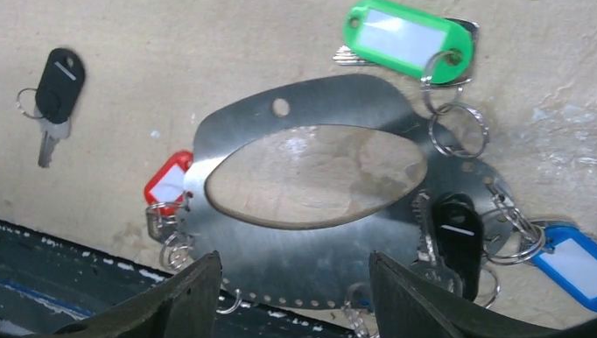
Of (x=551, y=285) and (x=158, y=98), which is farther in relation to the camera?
(x=158, y=98)

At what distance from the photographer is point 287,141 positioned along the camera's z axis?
179 millimetres

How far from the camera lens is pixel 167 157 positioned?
20.9 cm

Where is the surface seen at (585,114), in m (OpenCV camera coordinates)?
(0.102, -0.019, 0.134)

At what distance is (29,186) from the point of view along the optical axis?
0.262 metres

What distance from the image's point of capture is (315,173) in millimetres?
181

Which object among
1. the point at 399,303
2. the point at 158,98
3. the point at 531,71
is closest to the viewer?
the point at 399,303

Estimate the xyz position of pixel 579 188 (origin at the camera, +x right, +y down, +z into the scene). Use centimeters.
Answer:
(10.8, 0.8, 14.4)

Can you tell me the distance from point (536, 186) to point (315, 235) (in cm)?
10.0

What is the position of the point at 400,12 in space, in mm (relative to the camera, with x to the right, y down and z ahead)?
(37, -57, 141)

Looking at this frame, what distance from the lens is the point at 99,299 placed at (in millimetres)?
282

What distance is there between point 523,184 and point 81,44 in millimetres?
220

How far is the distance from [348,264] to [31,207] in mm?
233

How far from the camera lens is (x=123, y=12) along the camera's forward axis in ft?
0.603

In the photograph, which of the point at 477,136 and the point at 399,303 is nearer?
the point at 399,303

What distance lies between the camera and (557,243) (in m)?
0.151

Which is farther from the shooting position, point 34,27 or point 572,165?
point 34,27

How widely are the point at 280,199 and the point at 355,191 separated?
0.130ft

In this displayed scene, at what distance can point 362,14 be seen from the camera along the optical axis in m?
0.146

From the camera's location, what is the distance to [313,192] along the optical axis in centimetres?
18.5

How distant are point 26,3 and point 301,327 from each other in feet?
0.760

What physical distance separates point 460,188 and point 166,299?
0.404ft

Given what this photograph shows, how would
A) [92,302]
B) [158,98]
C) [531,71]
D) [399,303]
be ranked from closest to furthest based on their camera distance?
1. [399,303]
2. [531,71]
3. [158,98]
4. [92,302]
